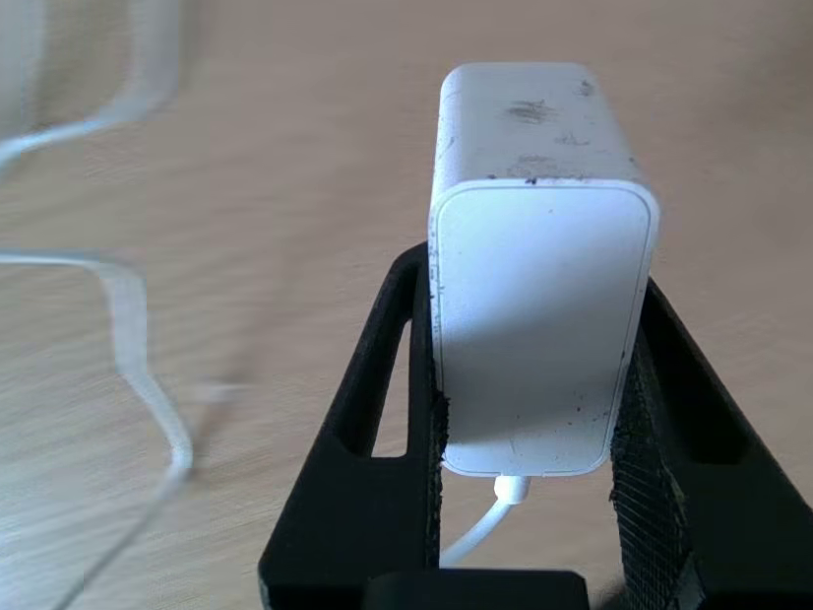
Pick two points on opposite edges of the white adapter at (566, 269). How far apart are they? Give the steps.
Real size ~ 3.0 cm
Edges: (429, 269), (648, 269)
Apparent size = 648 - 429 = 219 px
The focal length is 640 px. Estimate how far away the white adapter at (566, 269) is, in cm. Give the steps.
Distance = focal length * real size / apparent size = 640 * 3.0 / 219 = 8.8 cm
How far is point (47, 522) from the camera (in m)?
0.241
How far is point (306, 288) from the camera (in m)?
0.227
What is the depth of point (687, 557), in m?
0.069
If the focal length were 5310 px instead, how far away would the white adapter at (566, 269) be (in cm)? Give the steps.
Distance = focal length * real size / apparent size = 5310 * 3.0 / 219 = 72.7 cm
